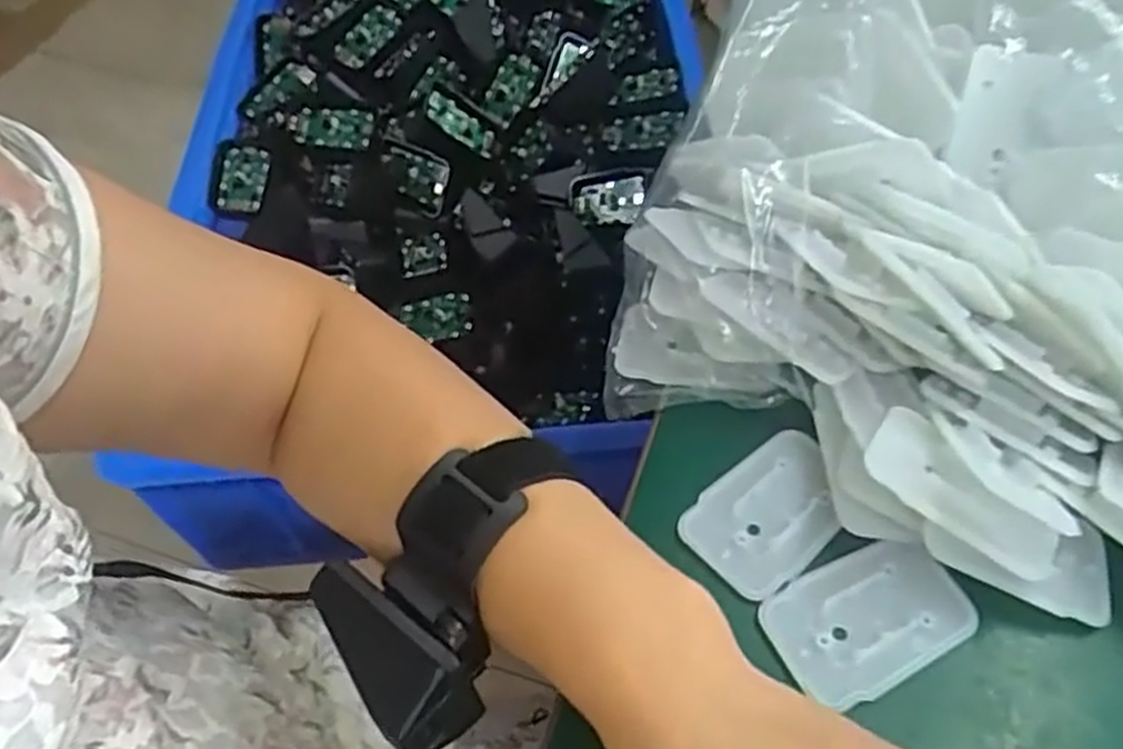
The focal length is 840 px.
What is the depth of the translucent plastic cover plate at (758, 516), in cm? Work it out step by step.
Opposite edges: (688, 546), (818, 445)
Actual span ≈ 6.2 cm
Apparent span = √((818 − 688)² + (546 − 445)²) = 165 px
Distance = focal length × actual span / apparent span = 840 × 6.2 / 165 = 31.6 cm
